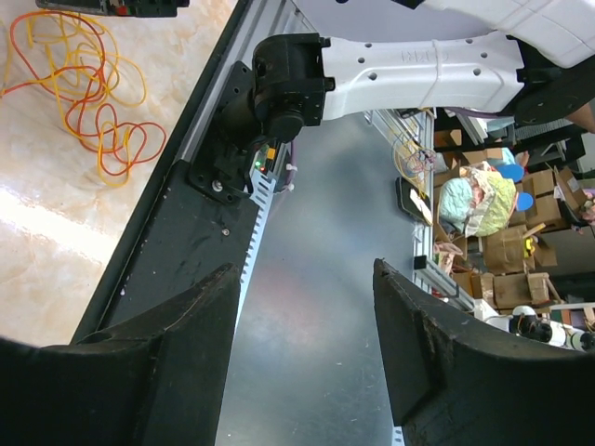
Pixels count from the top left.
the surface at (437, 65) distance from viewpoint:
33.3 cm
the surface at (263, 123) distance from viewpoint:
36.9 cm
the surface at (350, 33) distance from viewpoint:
66.0 cm
